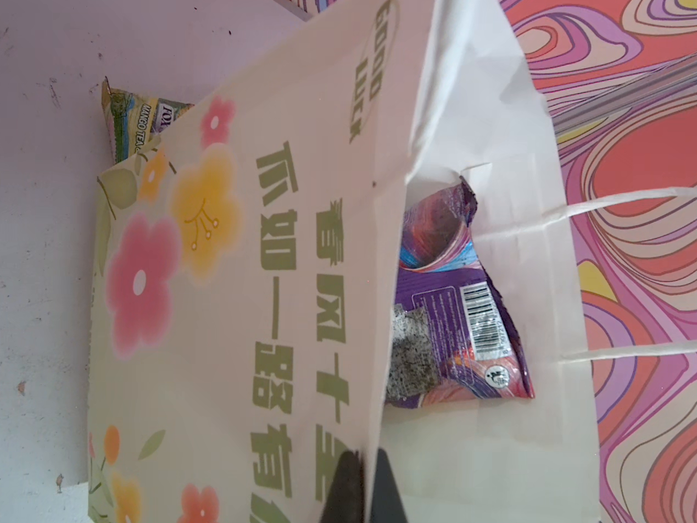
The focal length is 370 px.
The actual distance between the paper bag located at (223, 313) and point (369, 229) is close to 2.9 inches.
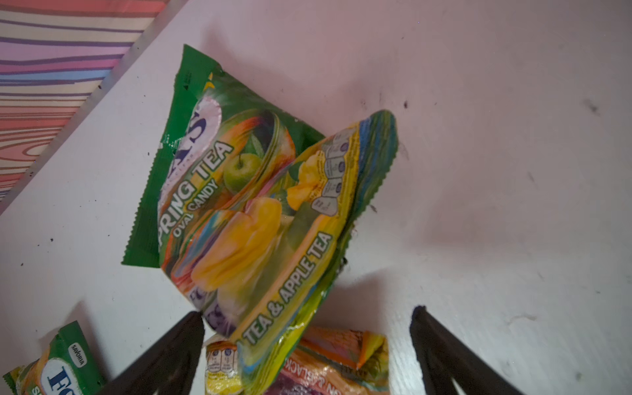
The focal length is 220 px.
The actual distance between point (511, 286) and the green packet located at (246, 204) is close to 5.3 inches.
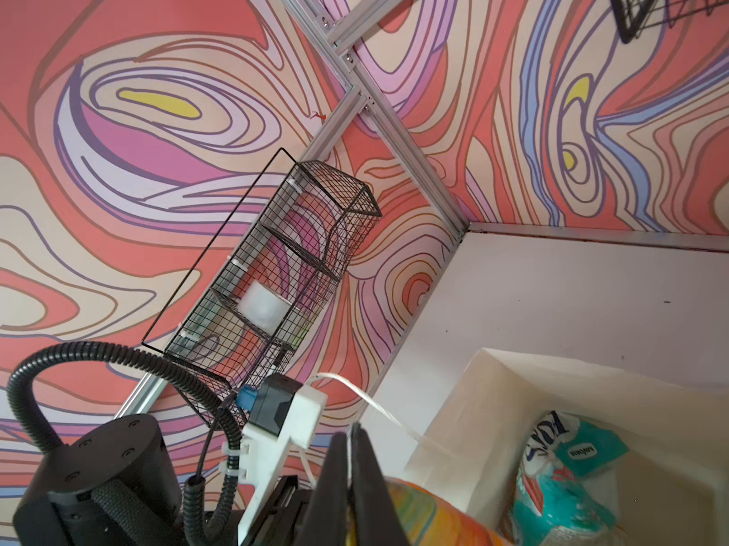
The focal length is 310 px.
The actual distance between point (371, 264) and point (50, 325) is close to 20.9 inches.
